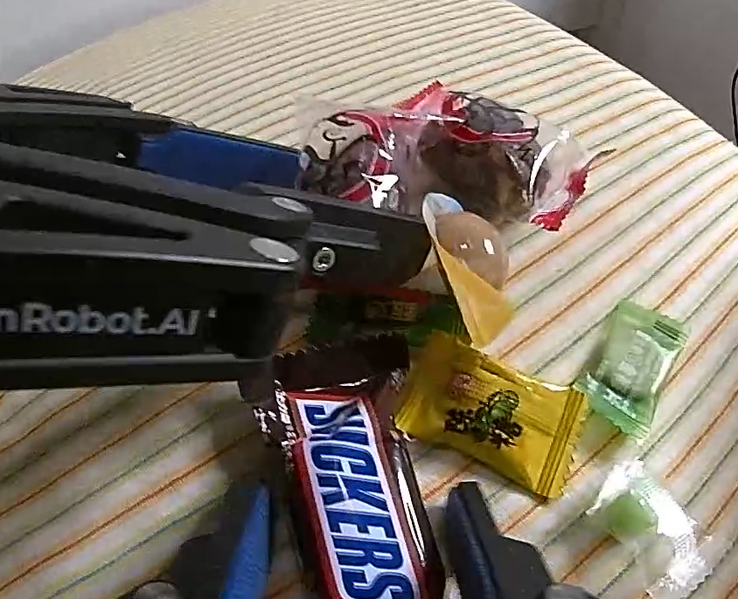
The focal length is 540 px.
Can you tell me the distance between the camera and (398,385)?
12.5cm

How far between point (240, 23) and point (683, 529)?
12.02 inches

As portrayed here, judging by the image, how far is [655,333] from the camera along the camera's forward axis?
0.475ft

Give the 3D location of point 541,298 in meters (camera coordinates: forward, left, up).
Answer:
(0.156, -0.052, 0.001)

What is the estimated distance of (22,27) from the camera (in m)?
0.25

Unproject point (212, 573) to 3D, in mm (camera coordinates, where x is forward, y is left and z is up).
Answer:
(75, 25, -43)

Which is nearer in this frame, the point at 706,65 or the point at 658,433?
the point at 658,433

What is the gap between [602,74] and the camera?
0.782ft

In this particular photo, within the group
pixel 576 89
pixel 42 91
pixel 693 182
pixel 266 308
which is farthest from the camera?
pixel 576 89

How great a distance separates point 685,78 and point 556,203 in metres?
0.48

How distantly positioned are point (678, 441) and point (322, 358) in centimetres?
10.1

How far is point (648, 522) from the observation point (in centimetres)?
10.7

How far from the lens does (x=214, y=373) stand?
0.07 meters

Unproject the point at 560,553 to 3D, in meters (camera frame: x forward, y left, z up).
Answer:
(0.112, -0.046, -0.059)

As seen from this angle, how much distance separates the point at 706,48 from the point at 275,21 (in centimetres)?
44.4

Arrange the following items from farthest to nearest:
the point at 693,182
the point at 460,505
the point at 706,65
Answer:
the point at 706,65, the point at 693,182, the point at 460,505

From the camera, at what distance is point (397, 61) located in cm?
23.8

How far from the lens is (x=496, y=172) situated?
0.16 metres

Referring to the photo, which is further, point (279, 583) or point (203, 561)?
point (279, 583)

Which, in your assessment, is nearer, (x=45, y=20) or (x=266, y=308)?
(x=266, y=308)

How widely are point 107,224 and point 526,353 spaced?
0.379ft

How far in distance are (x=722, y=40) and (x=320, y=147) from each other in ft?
1.67

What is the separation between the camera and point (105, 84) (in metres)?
0.24
